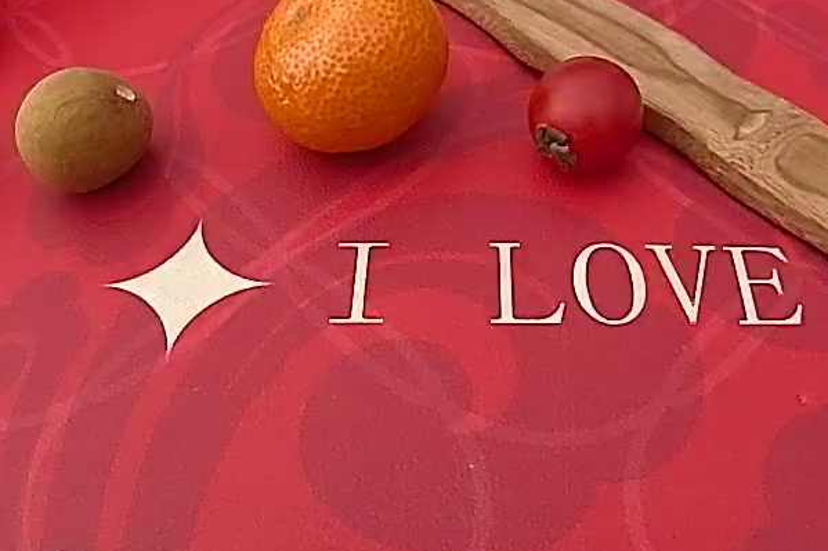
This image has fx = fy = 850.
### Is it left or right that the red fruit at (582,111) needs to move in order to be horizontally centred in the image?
left

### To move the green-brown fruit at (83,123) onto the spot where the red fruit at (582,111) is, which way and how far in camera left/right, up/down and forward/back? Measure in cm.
9.1 to the right / 0.1 up / 0.6 forward

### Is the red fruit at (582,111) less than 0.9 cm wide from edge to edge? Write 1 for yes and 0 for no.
0

